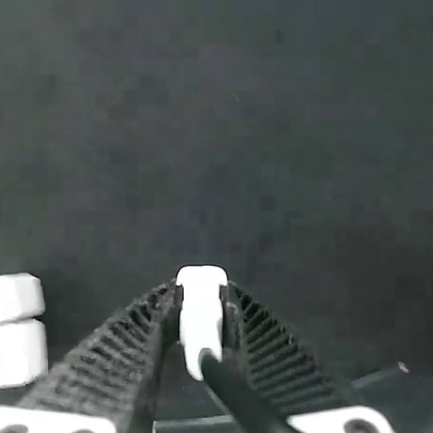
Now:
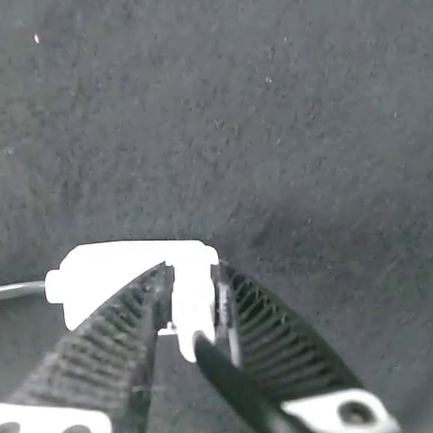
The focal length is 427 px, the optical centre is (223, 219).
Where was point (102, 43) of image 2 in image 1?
[131, 85]
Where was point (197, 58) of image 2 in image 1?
[189, 79]
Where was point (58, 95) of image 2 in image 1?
[108, 121]
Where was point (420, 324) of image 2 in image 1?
[391, 224]
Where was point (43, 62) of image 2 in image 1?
[97, 104]
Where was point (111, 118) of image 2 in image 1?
[142, 127]
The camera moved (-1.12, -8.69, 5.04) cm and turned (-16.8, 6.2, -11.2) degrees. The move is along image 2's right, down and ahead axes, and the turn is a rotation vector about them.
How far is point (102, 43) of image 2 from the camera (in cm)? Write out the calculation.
Same point in image 1: (131, 85)
Lens distortion: small
Corrected for the turn = (131, 85) rotated by (16.8, -6.2, 11.2) degrees = (109, -102)
Disparity in y = -102 - 43 = -145 px
Pixels from centre = -102 - 219 = -321 px
Depth = (focal length * move down - pixels from centre * move ahead) / disparity = (427 * (-8.69) - (-321) * 5.04) / (-145) = (-3710.63 - (-1617.84)) / (-145) = -2092.79 / (-145) = 14.4 cm
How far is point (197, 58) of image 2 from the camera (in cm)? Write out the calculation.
Same point in image 1: (189, 79)
Lens distortion: small
Corrected for the turn = (189, 79) rotated by (16.8, -6.2, 11.2) degrees = (179, -92)
Disparity in y = -92 - 58 = -150 px
Pixels from centre = -92 - 219 = -311 px
Depth = (focal length * move down - pixels from centre * move ahead) / disparity = (427 * (-8.69) - (-311) * 5.04) / (-150) = (-3710.63 - (-1567.44)) / (-150) = -2143.19 / (-150) = 14.3 cm
